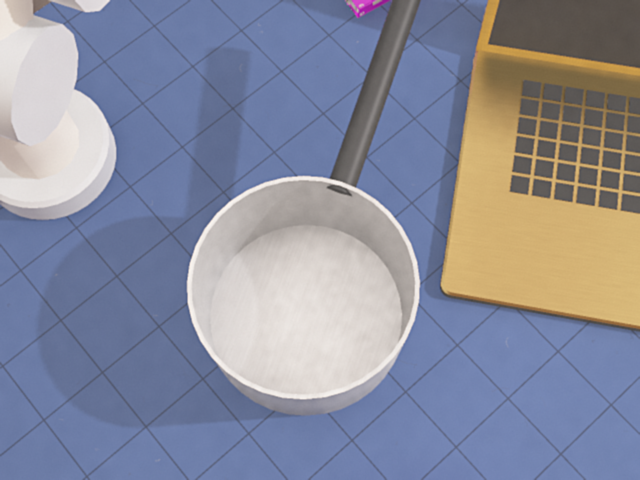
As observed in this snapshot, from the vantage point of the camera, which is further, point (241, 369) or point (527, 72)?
point (527, 72)

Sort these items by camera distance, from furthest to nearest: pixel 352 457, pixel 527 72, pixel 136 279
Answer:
pixel 527 72 → pixel 136 279 → pixel 352 457

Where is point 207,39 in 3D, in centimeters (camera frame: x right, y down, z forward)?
(-10.5, -18.8, 82.4)

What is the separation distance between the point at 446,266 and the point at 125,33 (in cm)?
37.2

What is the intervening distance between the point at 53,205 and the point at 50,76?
142 mm

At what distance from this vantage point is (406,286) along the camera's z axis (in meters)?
0.691

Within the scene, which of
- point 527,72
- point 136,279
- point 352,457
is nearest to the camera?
point 352,457

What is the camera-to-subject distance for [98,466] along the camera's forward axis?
694mm

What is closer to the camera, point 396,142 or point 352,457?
point 352,457

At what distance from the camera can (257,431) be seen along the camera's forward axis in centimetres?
70.2

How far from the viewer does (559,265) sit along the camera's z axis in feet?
2.410

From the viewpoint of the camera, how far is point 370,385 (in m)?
0.668

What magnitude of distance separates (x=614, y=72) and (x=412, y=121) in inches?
7.41

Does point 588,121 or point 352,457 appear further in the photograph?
point 588,121

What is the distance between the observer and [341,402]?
66.9cm

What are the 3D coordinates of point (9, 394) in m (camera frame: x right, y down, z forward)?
(-0.252, 0.125, 0.713)

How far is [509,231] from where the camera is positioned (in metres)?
0.745

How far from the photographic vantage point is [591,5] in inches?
29.22

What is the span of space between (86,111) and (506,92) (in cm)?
37.1

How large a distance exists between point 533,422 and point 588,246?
155 millimetres

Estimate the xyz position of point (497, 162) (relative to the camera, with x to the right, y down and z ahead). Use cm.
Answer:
(15.5, -6.8, 76.7)

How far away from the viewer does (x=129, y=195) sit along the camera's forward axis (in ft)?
2.531

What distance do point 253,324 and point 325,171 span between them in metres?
0.152
